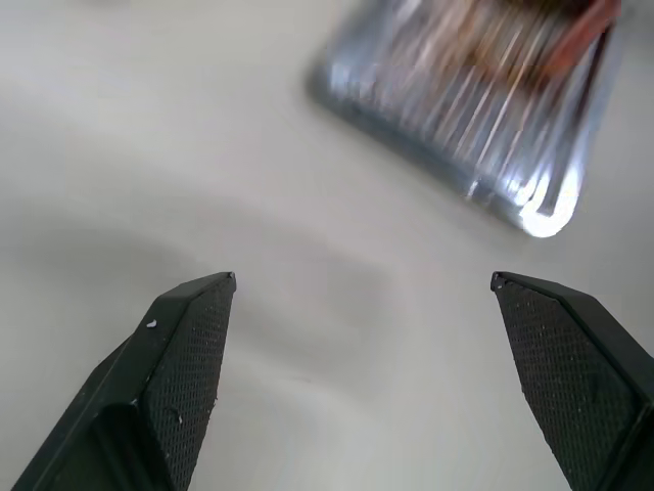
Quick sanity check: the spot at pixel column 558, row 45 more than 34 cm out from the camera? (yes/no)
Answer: no
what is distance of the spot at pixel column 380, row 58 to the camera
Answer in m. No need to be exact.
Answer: 0.21 m
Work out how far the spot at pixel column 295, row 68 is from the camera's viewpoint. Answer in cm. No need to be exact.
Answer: 19 cm
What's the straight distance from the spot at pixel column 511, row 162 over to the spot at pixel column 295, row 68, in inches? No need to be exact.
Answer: 5 in
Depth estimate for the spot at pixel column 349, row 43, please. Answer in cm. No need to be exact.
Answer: 20 cm
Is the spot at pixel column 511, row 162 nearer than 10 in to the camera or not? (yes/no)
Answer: yes
